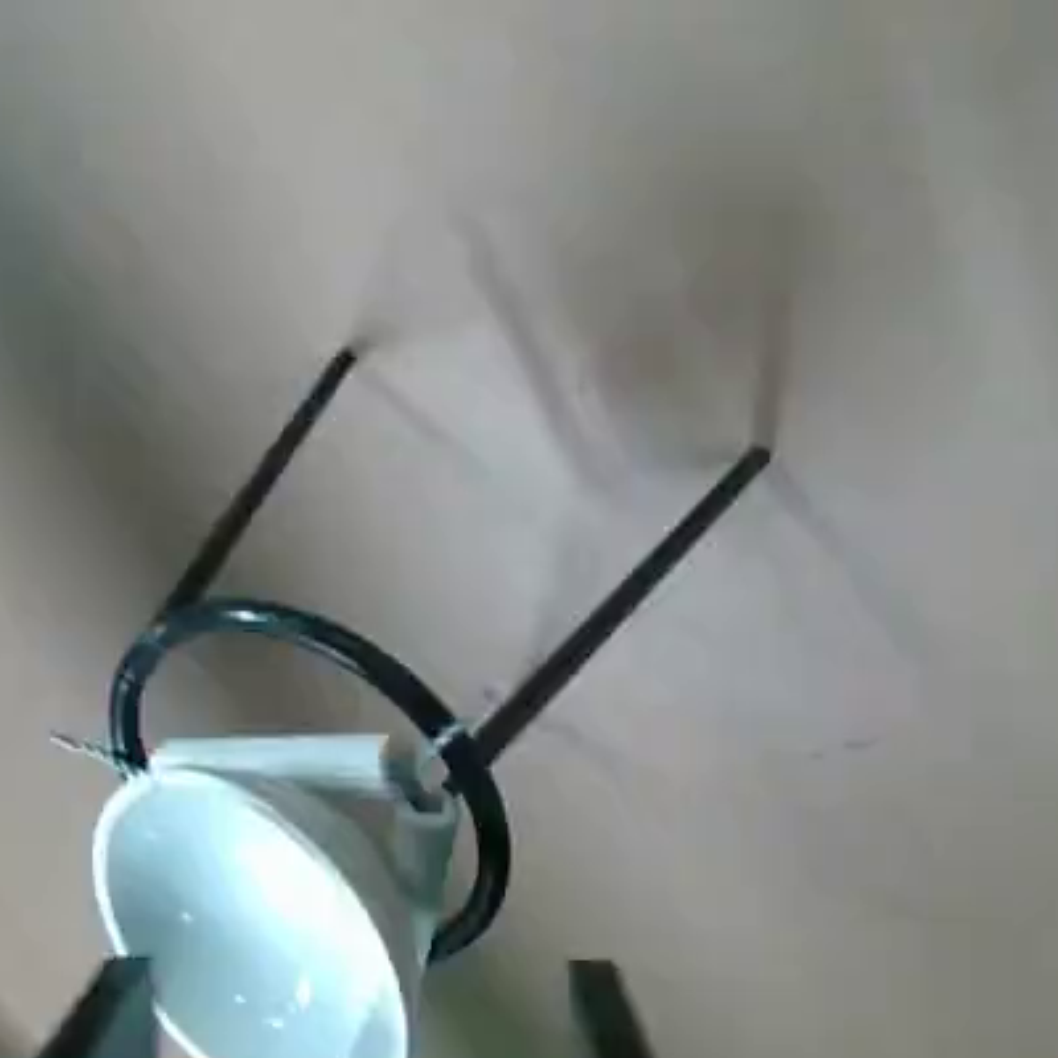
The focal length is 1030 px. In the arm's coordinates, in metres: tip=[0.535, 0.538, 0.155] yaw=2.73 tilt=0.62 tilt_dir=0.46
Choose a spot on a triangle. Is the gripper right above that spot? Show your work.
Triangle: at (284, 757)
Spot straight below the gripper: (384, 967)
Offset right in the picture ≈ -0.023 m
Offset up in the picture ≈ 0.025 m
Picture right, in the arm's axes = (cos(yaw), sin(yaw)) = (cos(2.73), sin(2.73)) = (-0.916, 0.400)
Picture up, in the arm's axes = (-sin(yaw), cos(yaw)) = (-0.400, -0.916)
Move = offset right × picture right + offset up × picture up = -0.023 × (-0.916, 0.400) + 0.025 × (-0.400, -0.916) = (0.011, -0.032) m
New position = tip + move = (0.535, 0.538) + (0.011, -0.032) = (0.546, 0.506) m
Distance to move = √(0.011² + (-0.032)²) = 0.034 m
Lined up (within 0.02 m)? 0.034 ≥ 0.02, so no
